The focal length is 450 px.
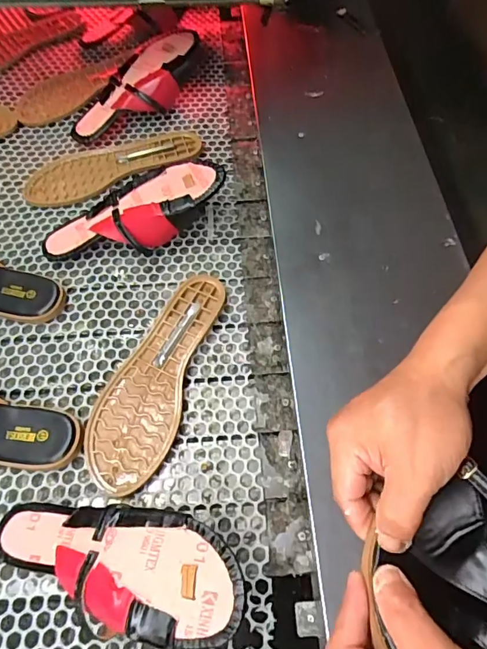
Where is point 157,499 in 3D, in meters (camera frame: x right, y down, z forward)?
(-0.085, 0.173, 0.455)

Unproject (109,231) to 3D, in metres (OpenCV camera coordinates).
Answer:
(-0.168, -0.117, 0.565)

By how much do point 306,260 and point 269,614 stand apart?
0.38m

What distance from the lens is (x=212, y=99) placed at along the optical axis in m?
0.75

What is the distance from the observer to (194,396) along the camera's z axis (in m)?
0.51

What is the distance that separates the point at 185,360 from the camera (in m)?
0.52

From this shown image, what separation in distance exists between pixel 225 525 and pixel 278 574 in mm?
64

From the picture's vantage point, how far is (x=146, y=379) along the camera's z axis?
506 millimetres

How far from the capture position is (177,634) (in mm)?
337

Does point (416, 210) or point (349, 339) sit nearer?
point (349, 339)

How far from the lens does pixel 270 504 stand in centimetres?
45.1

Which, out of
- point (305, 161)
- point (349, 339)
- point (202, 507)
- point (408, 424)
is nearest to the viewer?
point (408, 424)

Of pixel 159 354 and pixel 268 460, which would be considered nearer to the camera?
pixel 268 460

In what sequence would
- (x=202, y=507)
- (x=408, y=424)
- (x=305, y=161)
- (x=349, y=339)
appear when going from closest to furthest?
1. (x=408, y=424)
2. (x=202, y=507)
3. (x=349, y=339)
4. (x=305, y=161)

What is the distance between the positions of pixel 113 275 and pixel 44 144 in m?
0.29

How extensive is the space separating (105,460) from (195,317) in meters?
0.18

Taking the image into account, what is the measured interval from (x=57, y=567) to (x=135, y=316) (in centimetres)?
27.0

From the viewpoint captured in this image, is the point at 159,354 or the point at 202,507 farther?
the point at 159,354

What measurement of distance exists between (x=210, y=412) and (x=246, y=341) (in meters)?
0.09

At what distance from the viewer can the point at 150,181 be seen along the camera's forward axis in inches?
22.88

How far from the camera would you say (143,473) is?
18.10 inches

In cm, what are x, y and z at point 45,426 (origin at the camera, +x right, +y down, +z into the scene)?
(-20.4, 10.5, 47.3)

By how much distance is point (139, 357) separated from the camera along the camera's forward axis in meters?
0.52
